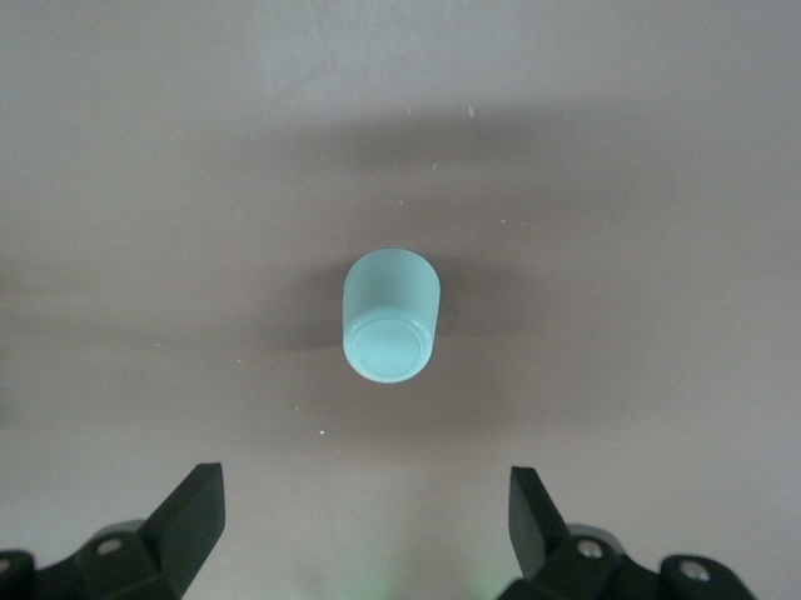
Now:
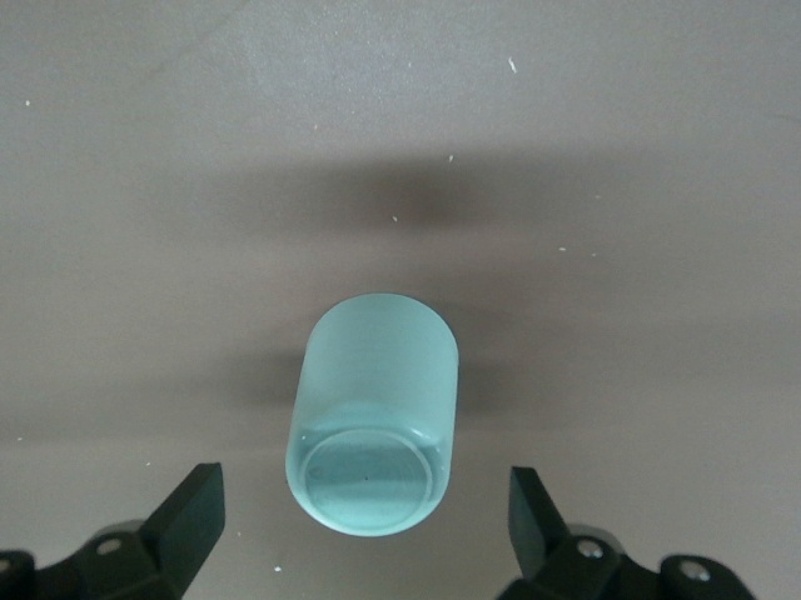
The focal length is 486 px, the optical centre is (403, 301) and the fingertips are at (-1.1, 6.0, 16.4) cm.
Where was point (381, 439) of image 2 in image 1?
[396, 325]
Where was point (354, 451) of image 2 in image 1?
[381, 332]
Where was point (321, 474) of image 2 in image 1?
[363, 345]
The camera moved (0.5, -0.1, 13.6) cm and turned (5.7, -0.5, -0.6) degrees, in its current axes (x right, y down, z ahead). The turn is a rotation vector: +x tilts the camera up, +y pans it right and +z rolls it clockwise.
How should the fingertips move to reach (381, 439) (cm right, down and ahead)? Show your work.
Same point in image 1: (396, 325)
Lens distortion: small
Corrected for the turn = (396, 325) rotated by (-5.7, 0.5, 0.6) degrees = (400, 374)
Parallax in y = 374 - 439 = -65 px
Pixels from centre = 374 - 301 = 73 px
Depth = (focal length * move down - pixels from centre * move ahead) / parallax = (486 * (-0.1) - 73 * 13.6) / (-65) = (-48.6 - 992.8) / (-65) = -1041.4 / (-65) = 16.0 cm
Right of the camera = (x - centre x) * depth / focal length = (381 - 403) * 16.0 / 486 = -0.7 cm
Down from the camera = (y - centre y) * depth / focal length = (439 - 301) * 16.0 / 486 = 4.5 cm
From the fingertips = (right, down, depth) - fingertips = (-0.7, 4.5, 16.0) - (-1.1, 6.0, 16.4) = (0.4, -1.5, -0.4) cm
Would closing now pinch that exact spot? maybe
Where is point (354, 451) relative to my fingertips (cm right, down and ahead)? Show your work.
Same point in image 1: (381, 332)
Lens distortion: small
Corrected for the turn = (381, 332) rotated by (-5.7, 0.5, 0.6) degrees = (384, 381)
Parallax in y = 381 - 451 = -70 px
Pixels from centre = 381 - 301 = 80 px
Depth = (focal length * move down - pixels from centre * move ahead) / parallax = (486 * (-0.1) - 80 * 13.6) / (-70) = (-48.6 - 1088) / (-70) = -1136.6 / (-70) = 16.2 cm
Right of the camera = (x - centre x) * depth / focal length = (354 - 403) * 16.2 / 486 = -1.6 cm
Down from the camera = (y - centre y) * depth / focal length = (451 - 301) * 16.2 / 486 = 5.0 cm
From the fingertips = (right, down, depth) - fingertips = (-1.6, 5.0, 16.2) - (-1.1, 6.0, 16.4) = (-0.5, -1.0, -0.2) cm
Would closing now pinch that exact spot? yes
